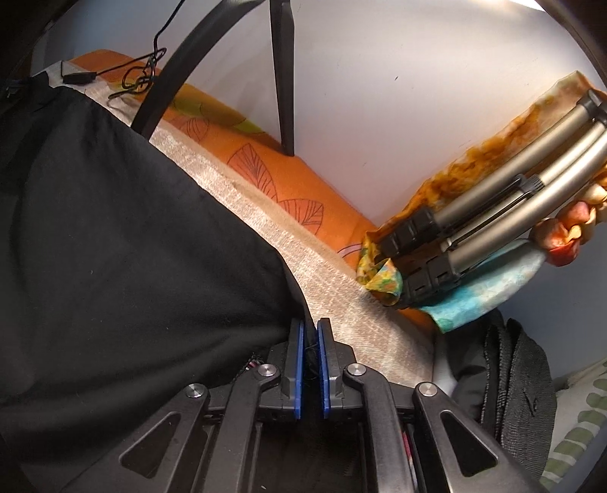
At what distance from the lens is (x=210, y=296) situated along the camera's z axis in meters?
0.102

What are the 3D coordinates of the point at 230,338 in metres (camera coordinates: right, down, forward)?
(-0.035, 0.035, 0.102)

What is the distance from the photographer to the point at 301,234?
6.92 inches

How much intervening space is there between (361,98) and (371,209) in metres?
0.112

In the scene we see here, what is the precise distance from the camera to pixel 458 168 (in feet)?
0.498

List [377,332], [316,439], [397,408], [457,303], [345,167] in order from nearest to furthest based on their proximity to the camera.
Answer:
[397,408]
[316,439]
[457,303]
[377,332]
[345,167]

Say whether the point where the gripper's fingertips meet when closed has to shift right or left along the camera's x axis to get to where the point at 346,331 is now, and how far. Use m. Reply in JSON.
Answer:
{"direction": "right", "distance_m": 0.027}

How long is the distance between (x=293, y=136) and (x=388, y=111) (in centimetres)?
9.2

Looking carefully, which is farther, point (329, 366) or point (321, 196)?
point (321, 196)

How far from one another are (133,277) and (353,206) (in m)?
0.207

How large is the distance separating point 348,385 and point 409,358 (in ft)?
0.450

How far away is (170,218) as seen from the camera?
9.8 centimetres

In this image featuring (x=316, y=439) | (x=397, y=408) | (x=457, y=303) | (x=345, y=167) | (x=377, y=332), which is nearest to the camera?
(x=397, y=408)

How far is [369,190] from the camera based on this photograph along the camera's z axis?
21.7cm

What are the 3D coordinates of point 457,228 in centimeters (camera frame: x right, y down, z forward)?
(11.6, -2.6, 15.3)

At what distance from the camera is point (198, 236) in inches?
4.04

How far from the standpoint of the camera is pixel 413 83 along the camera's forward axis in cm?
13.2

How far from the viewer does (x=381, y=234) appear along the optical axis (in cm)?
20.6

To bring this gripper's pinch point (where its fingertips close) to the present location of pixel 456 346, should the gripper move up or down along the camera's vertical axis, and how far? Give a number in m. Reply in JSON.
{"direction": "down", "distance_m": 0.044}

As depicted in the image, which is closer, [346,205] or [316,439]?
[316,439]

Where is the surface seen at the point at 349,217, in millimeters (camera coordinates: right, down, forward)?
(42, -44, 223)

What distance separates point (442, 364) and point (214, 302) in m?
0.210

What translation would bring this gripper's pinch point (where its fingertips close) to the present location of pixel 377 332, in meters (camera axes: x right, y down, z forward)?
(0.055, 0.018, 0.044)

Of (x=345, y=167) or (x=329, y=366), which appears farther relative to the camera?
(x=345, y=167)

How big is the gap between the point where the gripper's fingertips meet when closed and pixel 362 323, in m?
0.059

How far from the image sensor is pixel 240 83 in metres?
0.192
